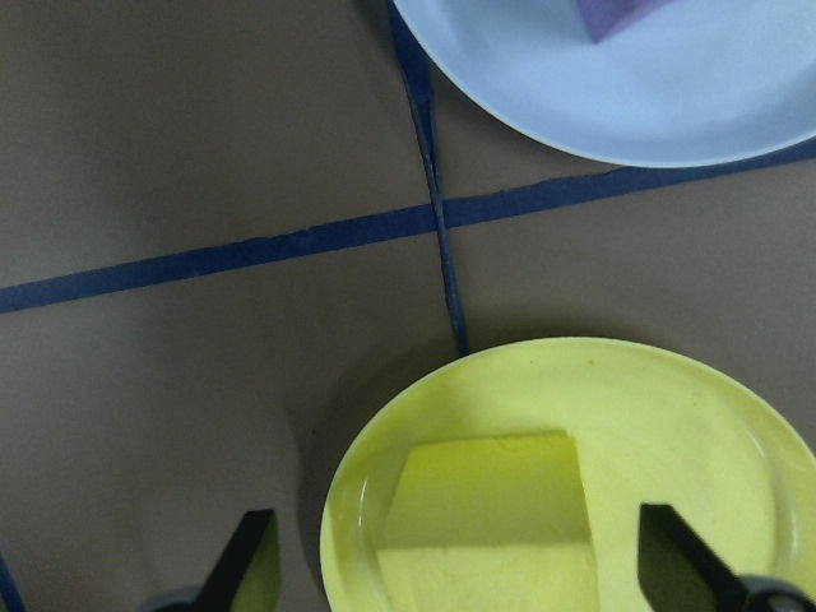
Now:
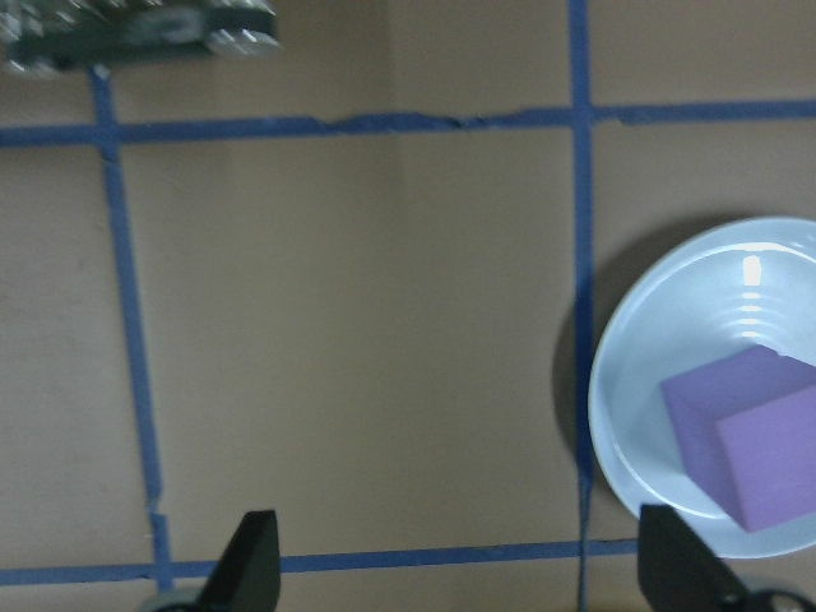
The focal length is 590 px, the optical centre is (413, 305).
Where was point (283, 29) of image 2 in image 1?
out of view
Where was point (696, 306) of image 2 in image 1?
out of view
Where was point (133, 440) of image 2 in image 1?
out of view
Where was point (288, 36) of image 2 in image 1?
out of view
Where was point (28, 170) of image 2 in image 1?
out of view
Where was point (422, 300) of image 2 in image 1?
out of view
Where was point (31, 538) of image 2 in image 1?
out of view
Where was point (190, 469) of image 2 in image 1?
out of view
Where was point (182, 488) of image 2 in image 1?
out of view
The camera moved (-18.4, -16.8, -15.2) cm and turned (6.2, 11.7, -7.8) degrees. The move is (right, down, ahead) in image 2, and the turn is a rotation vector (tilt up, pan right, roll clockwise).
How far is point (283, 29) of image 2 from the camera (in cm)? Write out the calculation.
Match in image 1: out of view, so can't triangulate
Depth by eye ~ 30.7 cm
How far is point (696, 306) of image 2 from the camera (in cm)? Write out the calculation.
Match in image 1: out of view, so can't triangulate
Depth by eye ~ 33.5 cm
